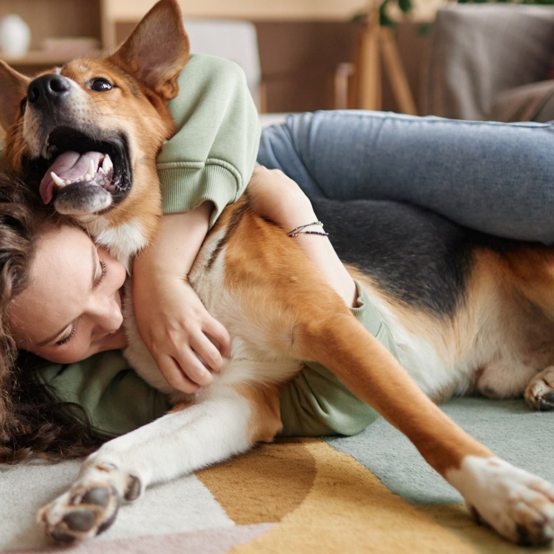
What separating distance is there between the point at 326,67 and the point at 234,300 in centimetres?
491

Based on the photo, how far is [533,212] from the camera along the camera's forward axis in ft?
5.96

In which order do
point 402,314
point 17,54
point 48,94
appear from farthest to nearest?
point 17,54
point 402,314
point 48,94

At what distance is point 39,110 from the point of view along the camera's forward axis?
152 cm

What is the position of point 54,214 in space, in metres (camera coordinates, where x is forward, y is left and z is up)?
(1.47, 0.44, 0.12)

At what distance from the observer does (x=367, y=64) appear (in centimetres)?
526

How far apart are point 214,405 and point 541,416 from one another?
80 centimetres

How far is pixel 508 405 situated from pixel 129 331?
100cm

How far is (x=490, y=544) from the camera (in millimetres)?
1031

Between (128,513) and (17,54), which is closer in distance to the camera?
(128,513)

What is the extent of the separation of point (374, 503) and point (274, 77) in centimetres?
512

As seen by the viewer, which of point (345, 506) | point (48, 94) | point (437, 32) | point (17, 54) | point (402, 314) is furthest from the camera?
point (17, 54)

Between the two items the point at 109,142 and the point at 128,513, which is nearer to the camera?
the point at 128,513

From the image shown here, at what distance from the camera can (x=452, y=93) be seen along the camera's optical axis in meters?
3.90

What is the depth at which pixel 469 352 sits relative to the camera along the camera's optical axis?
1.96 meters

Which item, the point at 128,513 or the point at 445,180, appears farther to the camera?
the point at 445,180

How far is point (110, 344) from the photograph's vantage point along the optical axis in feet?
5.17

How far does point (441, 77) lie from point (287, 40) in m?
2.30

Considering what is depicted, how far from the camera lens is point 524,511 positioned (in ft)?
3.34

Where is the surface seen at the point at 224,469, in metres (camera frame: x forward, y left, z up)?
(1.45, 0.10, -0.38)

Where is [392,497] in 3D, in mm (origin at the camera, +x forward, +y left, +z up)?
(1236, -192, -367)

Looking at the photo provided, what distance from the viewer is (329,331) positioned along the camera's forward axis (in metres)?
1.36

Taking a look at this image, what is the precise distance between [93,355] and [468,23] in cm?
303
